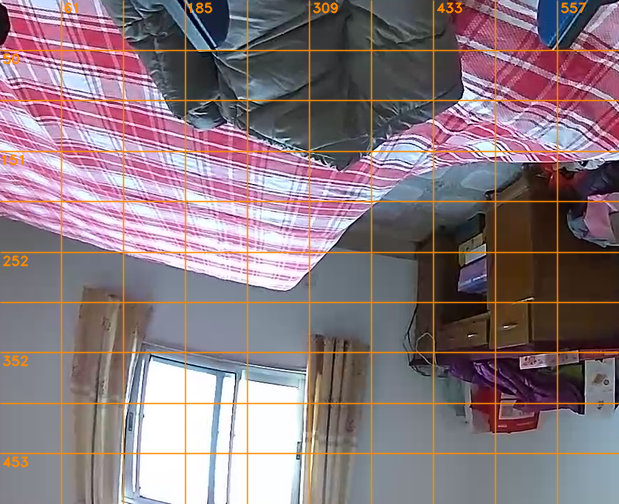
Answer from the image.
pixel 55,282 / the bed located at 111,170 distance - 6.0 ft.
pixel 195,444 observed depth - 7.5 ft.
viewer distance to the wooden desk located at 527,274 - 5.0 ft.
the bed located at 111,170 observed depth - 2.6 ft.
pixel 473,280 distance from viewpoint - 6.5 ft.
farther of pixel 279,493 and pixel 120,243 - Pixel 279,493.
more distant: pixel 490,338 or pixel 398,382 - Pixel 398,382.
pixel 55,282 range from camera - 7.2 ft.
